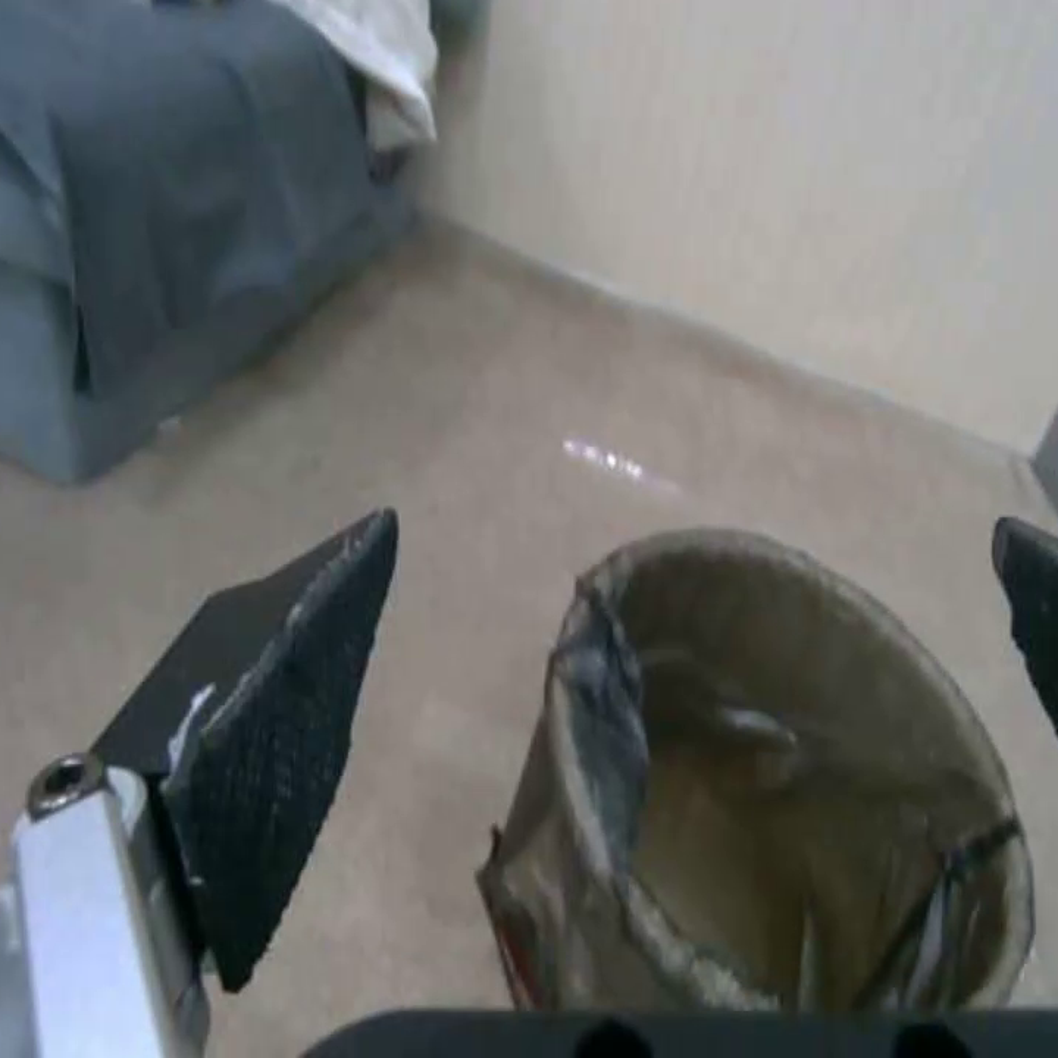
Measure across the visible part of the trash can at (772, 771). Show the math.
Real size ≈ 25.4 cm
Edge pixels: (523, 769), (1006, 774)
Size in the image = √((1006 - 523)² + (774 - 769)²) = 483 px
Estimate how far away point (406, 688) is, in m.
0.64
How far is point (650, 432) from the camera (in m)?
1.03
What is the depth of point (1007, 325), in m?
1.23
